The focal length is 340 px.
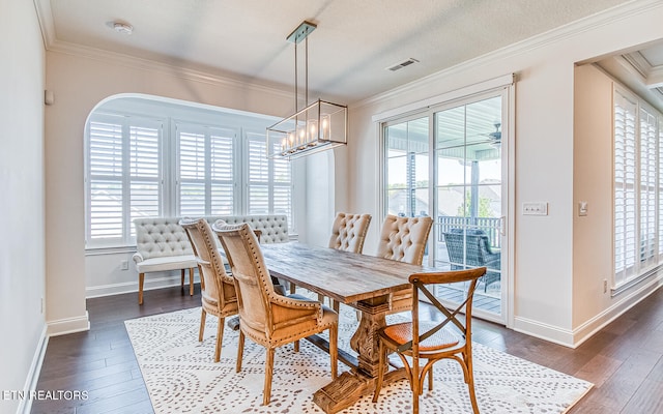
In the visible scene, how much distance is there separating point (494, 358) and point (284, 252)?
1.97 meters

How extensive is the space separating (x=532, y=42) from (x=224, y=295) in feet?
11.3

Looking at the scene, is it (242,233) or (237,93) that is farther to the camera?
(237,93)

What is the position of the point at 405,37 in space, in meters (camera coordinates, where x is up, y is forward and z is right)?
(1.54, 3.06, 0.67)

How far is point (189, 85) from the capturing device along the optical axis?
3814 millimetres

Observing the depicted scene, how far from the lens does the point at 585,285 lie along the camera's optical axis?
299 centimetres

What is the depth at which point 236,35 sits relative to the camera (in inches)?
119

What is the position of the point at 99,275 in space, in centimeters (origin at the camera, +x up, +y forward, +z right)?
(-90, 440, -302)

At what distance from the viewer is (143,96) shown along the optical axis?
11.9ft

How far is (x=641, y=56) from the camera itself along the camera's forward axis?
10.7 ft

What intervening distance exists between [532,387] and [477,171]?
2.10 metres

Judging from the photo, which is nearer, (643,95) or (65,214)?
(65,214)

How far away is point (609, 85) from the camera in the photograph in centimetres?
330

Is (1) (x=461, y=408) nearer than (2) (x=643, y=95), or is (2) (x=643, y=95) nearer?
(1) (x=461, y=408)

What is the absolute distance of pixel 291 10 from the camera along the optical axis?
2.63m

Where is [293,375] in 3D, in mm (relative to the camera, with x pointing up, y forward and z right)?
(-1160, 2322, -261)

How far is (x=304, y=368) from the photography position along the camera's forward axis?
7.90 feet

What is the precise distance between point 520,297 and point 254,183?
4.16 m

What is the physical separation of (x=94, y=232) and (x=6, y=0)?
11.2 ft

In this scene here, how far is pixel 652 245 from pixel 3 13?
21.4 feet

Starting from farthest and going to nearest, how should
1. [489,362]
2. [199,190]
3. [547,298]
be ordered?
1. [199,190]
2. [547,298]
3. [489,362]

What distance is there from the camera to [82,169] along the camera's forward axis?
3.23m

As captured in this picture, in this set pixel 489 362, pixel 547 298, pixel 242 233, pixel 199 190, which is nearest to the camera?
pixel 242 233
